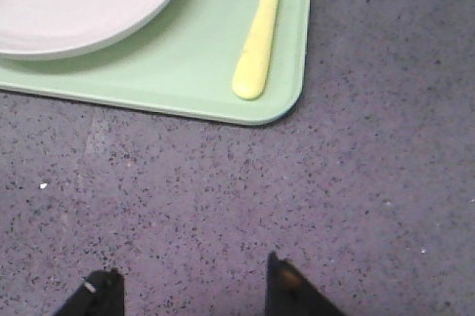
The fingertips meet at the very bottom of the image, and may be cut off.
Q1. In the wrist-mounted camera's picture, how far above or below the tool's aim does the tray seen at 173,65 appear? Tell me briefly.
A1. Looks like 0.021m up.

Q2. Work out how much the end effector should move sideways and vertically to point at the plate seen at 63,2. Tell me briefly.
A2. Move 0.096m to the left and 0.062m up.

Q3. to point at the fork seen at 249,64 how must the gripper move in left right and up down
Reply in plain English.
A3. 0.042m to the right and 0.023m up to line up with the fork seen at 249,64.

